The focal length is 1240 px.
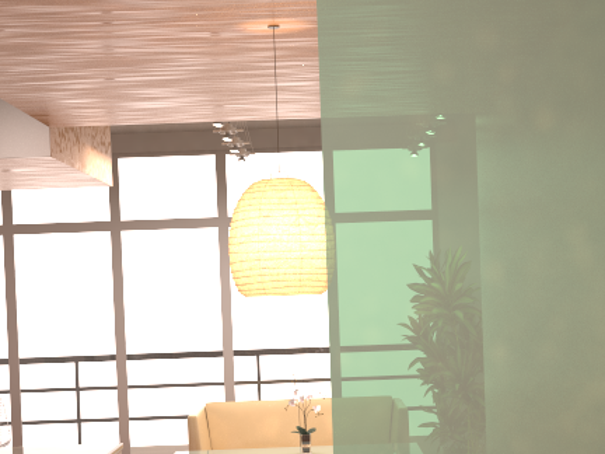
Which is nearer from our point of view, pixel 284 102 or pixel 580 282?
pixel 580 282

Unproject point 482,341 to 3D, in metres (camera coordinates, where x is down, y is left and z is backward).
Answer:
(0.19, -0.30, -2.06)

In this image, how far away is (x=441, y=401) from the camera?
2.05m

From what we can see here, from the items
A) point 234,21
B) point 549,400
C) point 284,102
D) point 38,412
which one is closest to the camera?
point 549,400

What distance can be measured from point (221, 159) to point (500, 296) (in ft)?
32.4

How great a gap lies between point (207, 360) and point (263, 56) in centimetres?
668

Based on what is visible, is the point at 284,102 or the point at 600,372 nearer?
the point at 600,372

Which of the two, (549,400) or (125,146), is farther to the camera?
(125,146)

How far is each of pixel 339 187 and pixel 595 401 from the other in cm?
56

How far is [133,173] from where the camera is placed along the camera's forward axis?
11859mm

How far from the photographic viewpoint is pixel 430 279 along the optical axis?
206 cm

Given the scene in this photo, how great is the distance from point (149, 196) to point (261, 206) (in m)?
7.34

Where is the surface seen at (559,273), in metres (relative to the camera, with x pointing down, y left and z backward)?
(0.08, -0.43, -2.06)

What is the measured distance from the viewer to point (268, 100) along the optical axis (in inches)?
262

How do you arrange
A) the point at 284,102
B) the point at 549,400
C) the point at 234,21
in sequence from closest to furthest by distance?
1. the point at 549,400
2. the point at 234,21
3. the point at 284,102

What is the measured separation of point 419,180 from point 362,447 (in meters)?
0.46

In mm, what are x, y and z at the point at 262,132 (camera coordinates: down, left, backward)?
(-885, 374, -11813)

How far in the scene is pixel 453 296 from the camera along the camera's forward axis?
2061mm

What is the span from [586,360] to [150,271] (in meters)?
9.95

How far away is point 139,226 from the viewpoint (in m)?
11.8

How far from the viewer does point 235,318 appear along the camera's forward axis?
11.8m

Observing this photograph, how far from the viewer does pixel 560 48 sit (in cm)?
208

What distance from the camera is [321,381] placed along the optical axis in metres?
11.7
